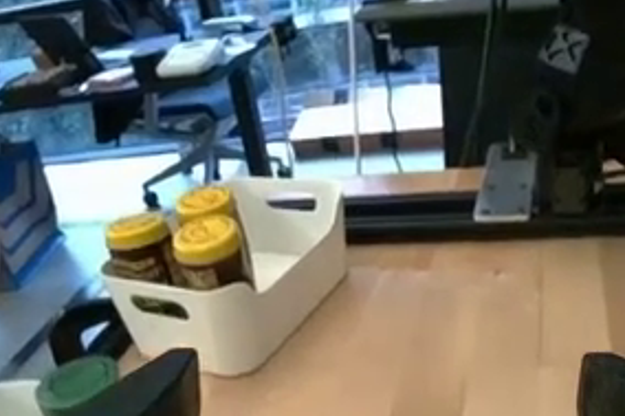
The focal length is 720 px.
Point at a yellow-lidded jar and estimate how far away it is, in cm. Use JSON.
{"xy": [207, 243], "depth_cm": 50.5}
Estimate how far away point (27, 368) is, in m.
2.258
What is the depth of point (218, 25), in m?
2.718
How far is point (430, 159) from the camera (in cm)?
295.4
